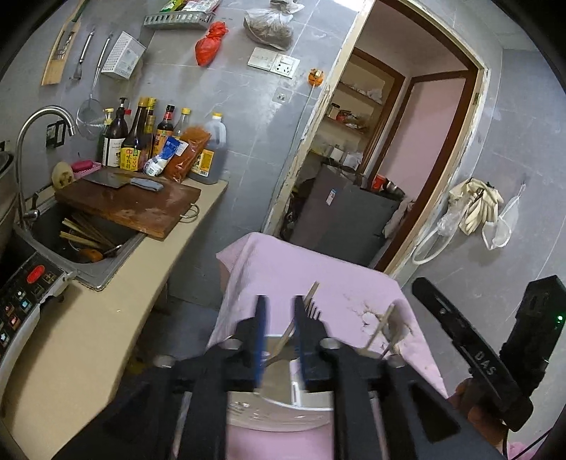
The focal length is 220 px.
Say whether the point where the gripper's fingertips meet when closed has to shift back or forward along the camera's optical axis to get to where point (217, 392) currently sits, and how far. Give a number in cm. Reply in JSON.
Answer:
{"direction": "back", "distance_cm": 7.7}

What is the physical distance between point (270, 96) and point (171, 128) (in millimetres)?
383

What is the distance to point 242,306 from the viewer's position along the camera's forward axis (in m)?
0.368

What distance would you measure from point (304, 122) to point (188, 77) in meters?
0.486

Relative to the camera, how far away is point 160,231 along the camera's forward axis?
0.387 m

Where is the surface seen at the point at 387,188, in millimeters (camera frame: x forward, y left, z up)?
(1335, -747, 402)

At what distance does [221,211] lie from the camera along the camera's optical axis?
34.53 inches

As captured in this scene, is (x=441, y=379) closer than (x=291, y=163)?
Yes

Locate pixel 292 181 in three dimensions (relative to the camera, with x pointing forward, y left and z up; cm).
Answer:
(83.3, -5.1, 25.8)

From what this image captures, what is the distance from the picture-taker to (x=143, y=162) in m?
0.596

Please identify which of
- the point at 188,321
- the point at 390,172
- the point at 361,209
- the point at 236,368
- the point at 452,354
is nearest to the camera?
the point at 236,368

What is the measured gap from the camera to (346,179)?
126.5 centimetres

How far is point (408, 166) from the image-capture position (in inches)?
53.46

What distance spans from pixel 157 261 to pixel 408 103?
7.202ft

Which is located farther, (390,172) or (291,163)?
(390,172)

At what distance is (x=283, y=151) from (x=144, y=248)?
60.5 centimetres

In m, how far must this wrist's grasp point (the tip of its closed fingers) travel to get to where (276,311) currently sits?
0.260

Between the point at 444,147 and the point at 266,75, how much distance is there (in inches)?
36.93

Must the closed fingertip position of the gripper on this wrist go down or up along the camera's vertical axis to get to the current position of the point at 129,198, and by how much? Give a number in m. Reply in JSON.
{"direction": "up", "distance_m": 0.152}

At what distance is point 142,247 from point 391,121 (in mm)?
2200

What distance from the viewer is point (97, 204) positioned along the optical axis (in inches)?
14.29

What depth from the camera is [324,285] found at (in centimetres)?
49.8

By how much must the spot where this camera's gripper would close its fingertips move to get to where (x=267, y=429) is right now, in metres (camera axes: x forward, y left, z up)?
(0.060, 0.013, -0.181)

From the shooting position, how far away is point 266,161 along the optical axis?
2.560ft

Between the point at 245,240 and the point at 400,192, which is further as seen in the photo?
the point at 400,192

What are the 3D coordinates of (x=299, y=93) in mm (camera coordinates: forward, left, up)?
(641, -71, 551)

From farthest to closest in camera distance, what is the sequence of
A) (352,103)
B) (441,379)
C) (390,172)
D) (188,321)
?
1. (352,103)
2. (390,172)
3. (188,321)
4. (441,379)
